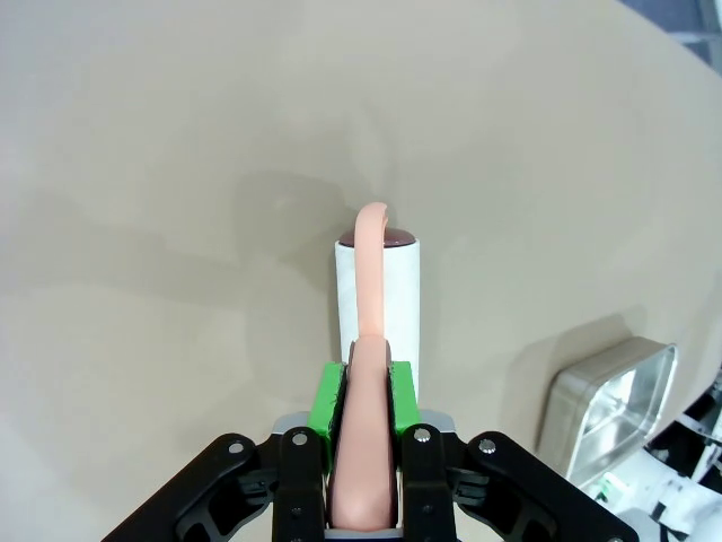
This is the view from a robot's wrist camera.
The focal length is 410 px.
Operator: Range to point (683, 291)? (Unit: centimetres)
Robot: 43.9 cm
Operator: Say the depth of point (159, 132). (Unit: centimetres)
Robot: 18.3 cm
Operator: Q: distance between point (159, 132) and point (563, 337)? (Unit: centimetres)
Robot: 34.8 cm
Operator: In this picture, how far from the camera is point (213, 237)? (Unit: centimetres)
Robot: 20.7 cm
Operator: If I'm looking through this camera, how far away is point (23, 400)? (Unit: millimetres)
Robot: 177 mm
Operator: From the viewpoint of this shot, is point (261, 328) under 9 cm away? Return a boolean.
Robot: false
